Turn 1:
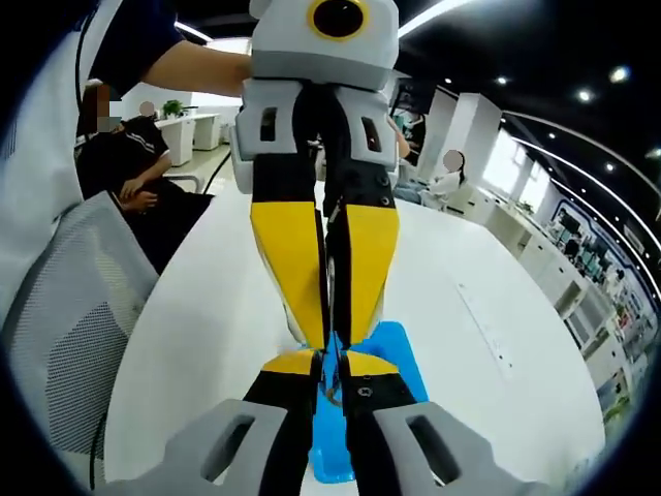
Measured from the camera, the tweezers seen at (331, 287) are 78 mm away.
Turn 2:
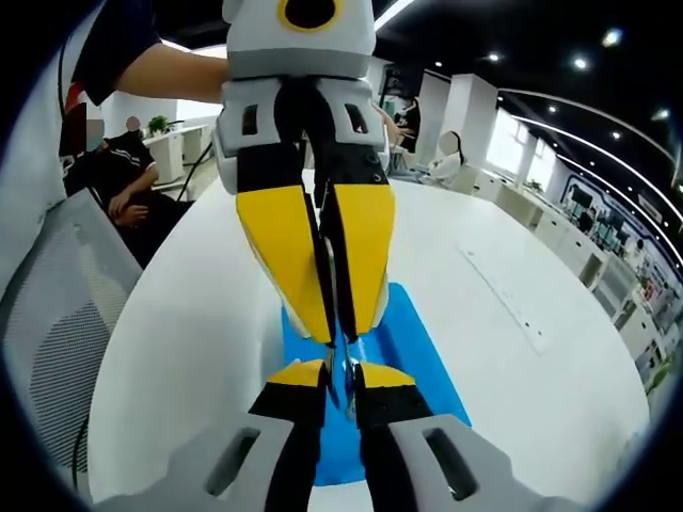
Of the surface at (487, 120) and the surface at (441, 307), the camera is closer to the surface at (441, 307).
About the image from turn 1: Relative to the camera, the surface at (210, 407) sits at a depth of 155 mm.
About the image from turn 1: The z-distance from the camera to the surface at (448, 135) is 3458 mm.
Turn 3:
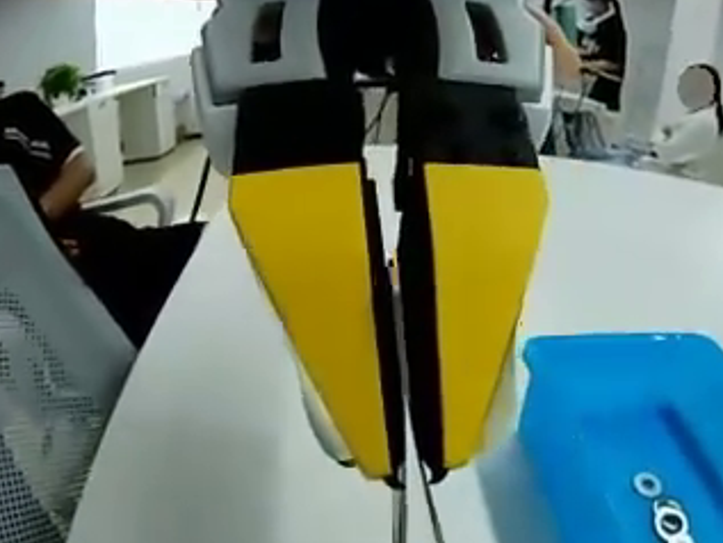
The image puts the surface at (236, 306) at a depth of 345 mm.
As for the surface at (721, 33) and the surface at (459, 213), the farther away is the surface at (721, 33).
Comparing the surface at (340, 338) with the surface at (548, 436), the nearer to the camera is the surface at (340, 338).
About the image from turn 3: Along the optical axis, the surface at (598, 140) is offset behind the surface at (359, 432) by 2206 mm.
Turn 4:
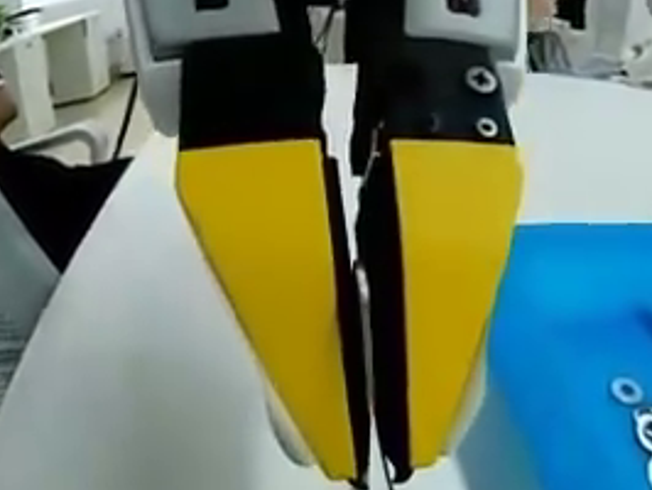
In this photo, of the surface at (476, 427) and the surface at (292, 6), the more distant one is the surface at (476, 427).
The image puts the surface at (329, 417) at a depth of 65 mm.
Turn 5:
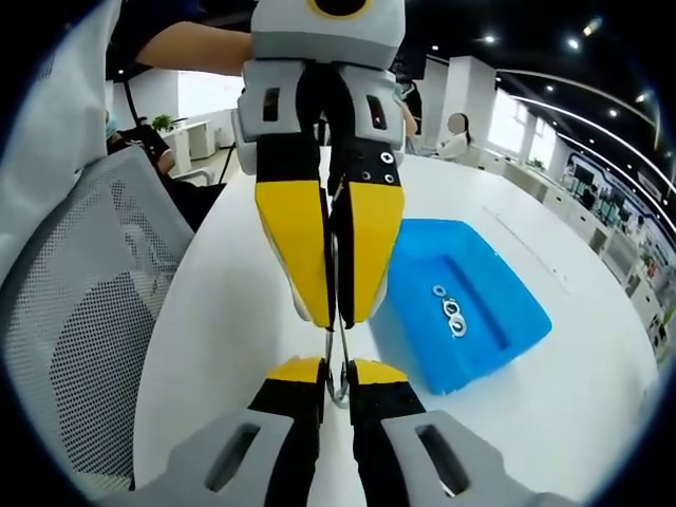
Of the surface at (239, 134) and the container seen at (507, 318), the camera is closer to the surface at (239, 134).
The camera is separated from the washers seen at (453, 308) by 198 mm.
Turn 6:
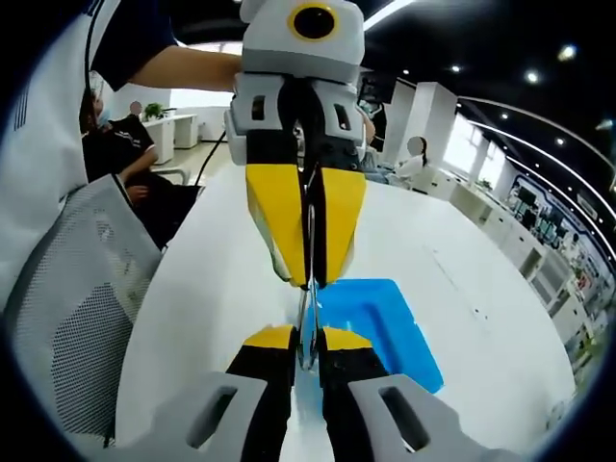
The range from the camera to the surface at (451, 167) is 3732 mm.
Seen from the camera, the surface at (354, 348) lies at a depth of 79 mm.
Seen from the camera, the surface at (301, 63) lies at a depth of 94 mm.
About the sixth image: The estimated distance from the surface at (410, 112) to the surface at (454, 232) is 4379 mm.
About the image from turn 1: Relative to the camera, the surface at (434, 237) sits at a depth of 625 mm.
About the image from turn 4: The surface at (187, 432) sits 191 mm from the camera.
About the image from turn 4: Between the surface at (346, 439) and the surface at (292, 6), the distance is 74 mm.
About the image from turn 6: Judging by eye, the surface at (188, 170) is 946 mm from the camera.
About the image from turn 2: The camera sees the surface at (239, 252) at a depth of 313 mm.
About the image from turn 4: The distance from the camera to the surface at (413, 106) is 78 mm.
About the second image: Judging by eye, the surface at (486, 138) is 3161 mm from the camera.
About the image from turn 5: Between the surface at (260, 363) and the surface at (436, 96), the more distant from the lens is the surface at (436, 96).
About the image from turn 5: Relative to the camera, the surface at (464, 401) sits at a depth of 128 mm.
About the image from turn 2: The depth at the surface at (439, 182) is 1960 mm.
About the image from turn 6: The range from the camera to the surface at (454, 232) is 620 mm.
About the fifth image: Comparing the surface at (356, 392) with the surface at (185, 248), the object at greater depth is the surface at (185, 248).
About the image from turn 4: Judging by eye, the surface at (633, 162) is 445 mm from the camera.
